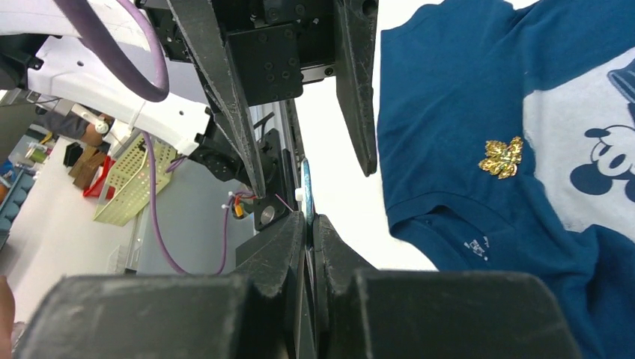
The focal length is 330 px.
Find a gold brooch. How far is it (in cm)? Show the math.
Pixel: (503, 155)
Endpoints: (486, 149), (519, 161)
Size in the image = √((519 − 486)² + (161 − 149)²) = 35 px
True size ≈ 3.1 cm
Depth = focal length × true size / size in the image = 330 × 3.1 / 35 = 29.2 cm
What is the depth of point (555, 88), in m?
0.306
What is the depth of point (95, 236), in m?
2.228
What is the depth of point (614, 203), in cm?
24.2
